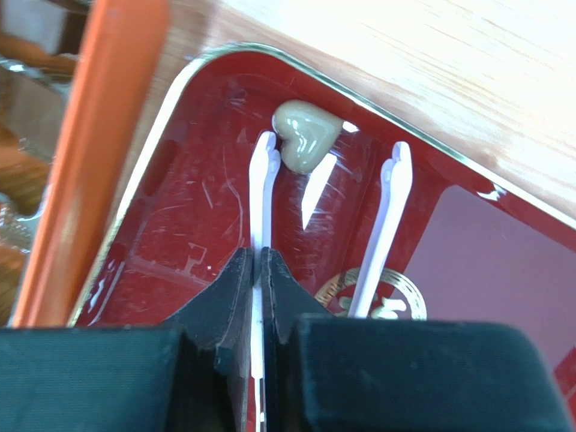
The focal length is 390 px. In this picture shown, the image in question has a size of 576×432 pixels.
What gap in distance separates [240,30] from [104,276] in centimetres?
11.8

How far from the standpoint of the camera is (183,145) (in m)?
0.156

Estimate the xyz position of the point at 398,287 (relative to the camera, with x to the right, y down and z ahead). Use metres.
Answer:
(0.051, 0.033, 0.183)

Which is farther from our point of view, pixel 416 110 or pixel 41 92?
pixel 416 110

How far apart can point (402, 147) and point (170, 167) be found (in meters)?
0.096

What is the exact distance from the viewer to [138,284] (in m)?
0.172

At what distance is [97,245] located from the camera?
15.7 cm

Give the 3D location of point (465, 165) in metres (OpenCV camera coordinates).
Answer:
(0.072, -0.021, 0.165)

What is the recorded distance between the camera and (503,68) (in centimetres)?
16.4

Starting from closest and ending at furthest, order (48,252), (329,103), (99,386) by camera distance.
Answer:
(99,386) < (48,252) < (329,103)

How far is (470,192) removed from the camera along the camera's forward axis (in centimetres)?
17.4

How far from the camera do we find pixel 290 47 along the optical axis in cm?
15.5

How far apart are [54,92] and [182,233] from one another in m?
0.073

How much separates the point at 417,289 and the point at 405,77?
0.094 meters

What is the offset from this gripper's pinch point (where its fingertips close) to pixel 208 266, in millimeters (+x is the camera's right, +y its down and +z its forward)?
(-23, 6, 23)

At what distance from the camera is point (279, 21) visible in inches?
6.00

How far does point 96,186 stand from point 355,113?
0.336ft

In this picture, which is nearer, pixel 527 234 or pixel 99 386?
pixel 99 386

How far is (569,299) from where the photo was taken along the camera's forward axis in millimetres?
192

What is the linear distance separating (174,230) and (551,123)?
0.167 m

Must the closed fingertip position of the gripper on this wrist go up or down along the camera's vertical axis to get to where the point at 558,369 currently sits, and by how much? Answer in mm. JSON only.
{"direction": "down", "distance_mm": 59}

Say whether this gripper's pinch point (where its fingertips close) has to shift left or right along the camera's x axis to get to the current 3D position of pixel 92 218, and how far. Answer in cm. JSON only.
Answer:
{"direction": "left", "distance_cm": 6.0}

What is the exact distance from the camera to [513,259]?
18.4cm

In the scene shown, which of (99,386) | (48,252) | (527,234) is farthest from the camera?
(527,234)

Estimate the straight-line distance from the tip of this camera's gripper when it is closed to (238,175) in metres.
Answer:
0.037

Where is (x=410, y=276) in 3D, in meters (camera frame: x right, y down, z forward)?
(0.055, 0.028, 0.183)

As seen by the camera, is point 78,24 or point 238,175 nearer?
point 78,24
